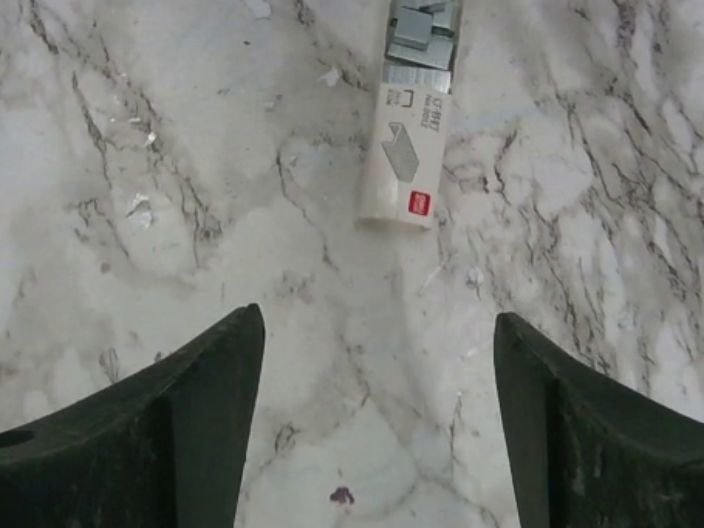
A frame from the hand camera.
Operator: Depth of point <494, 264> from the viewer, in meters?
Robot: Roughly 0.251 m.
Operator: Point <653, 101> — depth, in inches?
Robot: Roughly 9.8 in.
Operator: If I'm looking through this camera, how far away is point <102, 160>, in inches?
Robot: Roughly 9.8 in.
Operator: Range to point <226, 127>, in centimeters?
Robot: Roughly 24.9 cm.
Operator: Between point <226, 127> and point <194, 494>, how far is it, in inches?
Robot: Roughly 6.9 in.
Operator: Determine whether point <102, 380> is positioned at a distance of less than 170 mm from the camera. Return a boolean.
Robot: False
